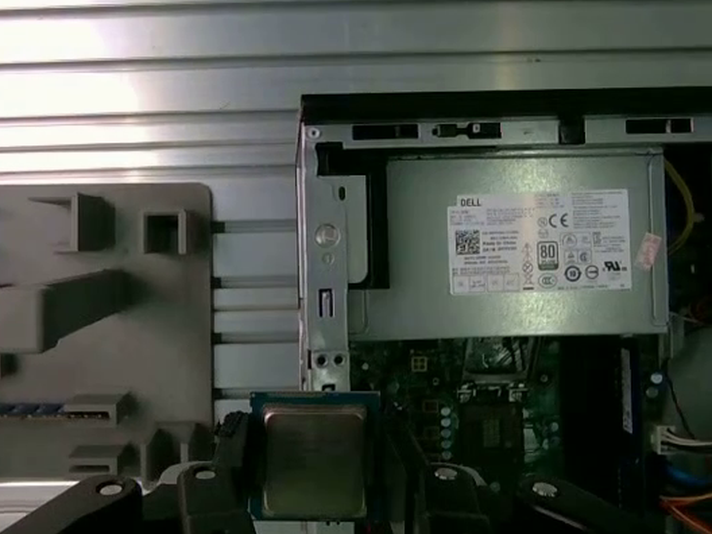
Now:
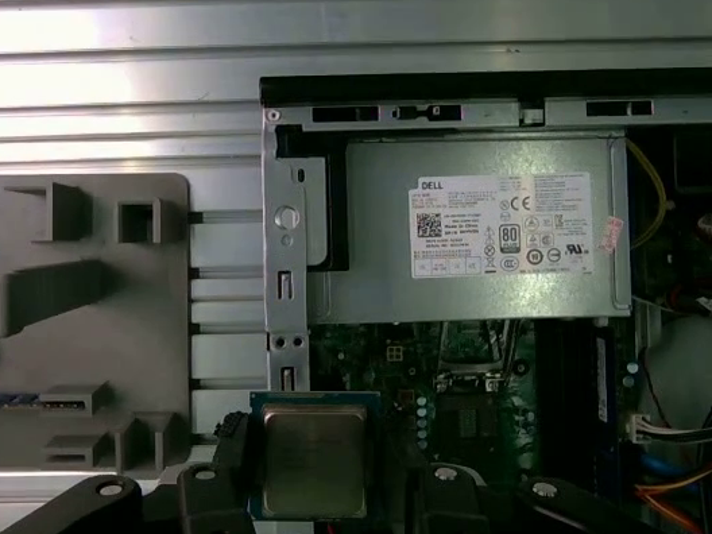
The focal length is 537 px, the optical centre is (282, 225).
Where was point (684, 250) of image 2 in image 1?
[711, 261]
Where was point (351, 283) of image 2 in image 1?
[389, 300]
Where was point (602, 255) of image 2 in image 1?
[639, 272]
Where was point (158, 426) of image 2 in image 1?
[182, 437]
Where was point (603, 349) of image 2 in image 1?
[627, 360]
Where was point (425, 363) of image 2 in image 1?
[448, 373]
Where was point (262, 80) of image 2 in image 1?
[303, 97]
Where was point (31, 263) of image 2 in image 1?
[54, 273]
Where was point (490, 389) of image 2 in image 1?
[513, 399]
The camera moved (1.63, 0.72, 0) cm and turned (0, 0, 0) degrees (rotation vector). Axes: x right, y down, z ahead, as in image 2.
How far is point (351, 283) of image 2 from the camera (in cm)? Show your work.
Match in image 1: (389, 300)
Lens distortion: small
Corrected for the turn = (389, 300) rotated by (0, 0, 0) degrees = (389, 300)
Shift in x = 389 - 351 = 38 px
Pixels from centre = 389 - 282 = 107 px
Depth = (focal length * move right - pixels from centre * move ahead) / shift = (537 * 1.63 - 107 * 0) / 38 = (875.31 - 0) / 38 = 875.31 / 38 = 23.0 cm
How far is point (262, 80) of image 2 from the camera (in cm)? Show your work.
Match in image 1: (303, 97)
Lens distortion: small
Corrected for the turn = (303, 97) rotated by (0, 0, 0) degrees = (303, 97)
Shift in x = 303 - 262 = 41 px
Pixels from centre = 303 - 282 = 21 px
Depth = (focal length * move right - pixels from centre * move ahead) / shift = (537 * 1.63 - 21 * 0) / 41 = (875.31 - 0) / 41 = 875.31 / 41 = 21.3 cm
